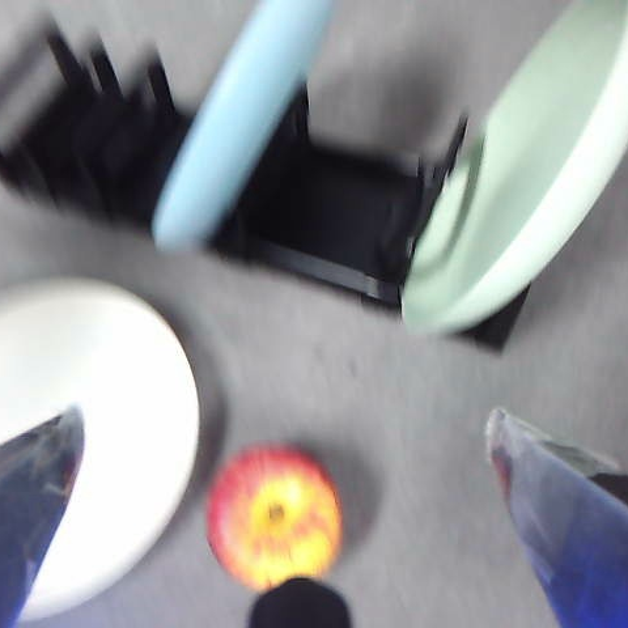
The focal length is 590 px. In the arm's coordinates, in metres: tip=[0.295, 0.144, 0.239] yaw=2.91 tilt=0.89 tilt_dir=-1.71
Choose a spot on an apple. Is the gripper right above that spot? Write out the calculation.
Apple: pixel (272, 504)
Where the gripper would land: (324, 543)
Gap right in the image ≈ -0.025 m
Gap up in the image ≈ 0.018 m
Image right, in the arm's axes = (cos(yaw), sin(yaw)) = (cos(2.91), sin(2.91)) = (-0.973, 0.230)
Image up, in the arm's axes = (-sin(yaw), cos(yaw)) = (-0.230, -0.973)
Move = gap right * image right + gap up * image up = -0.025 * (-0.973, 0.230) + 0.018 * (-0.230, -0.973) = (0.020, -0.023) m
Target = tip + move = (0.295, 0.144) + (0.020, -0.023) = (0.315, 0.121) m
Distance to move = sqrt(0.020^2 + (-0.023)^2) = 0.030 m
Lined up (within 0.02 m)? 0.030 >= 0.02, so no
